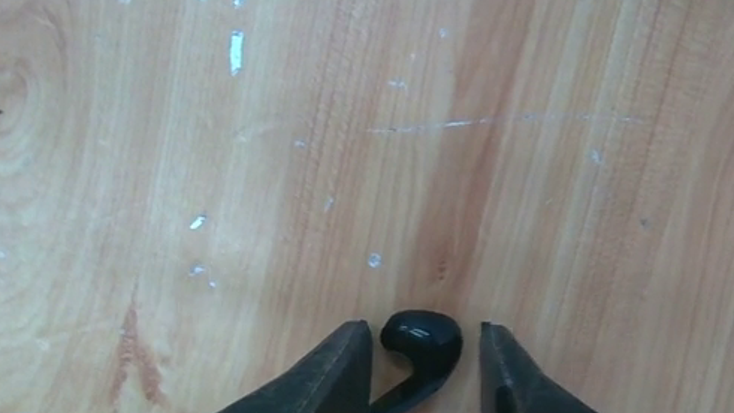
the black earbud depth (from camera): 14.9 cm.
